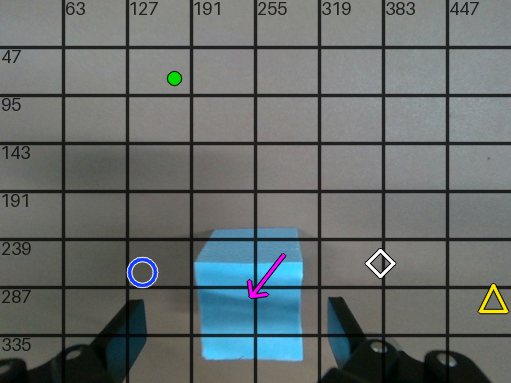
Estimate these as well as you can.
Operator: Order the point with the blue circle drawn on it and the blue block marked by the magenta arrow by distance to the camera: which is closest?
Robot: the blue block marked by the magenta arrow
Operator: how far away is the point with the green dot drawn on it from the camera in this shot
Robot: 0.202 m
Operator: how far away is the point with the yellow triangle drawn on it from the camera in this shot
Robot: 0.219 m
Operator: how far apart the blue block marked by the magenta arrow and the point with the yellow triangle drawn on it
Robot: 0.184 m
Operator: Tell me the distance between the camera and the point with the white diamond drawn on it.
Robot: 0.219 m
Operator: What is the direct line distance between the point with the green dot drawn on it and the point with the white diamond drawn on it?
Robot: 0.190 m
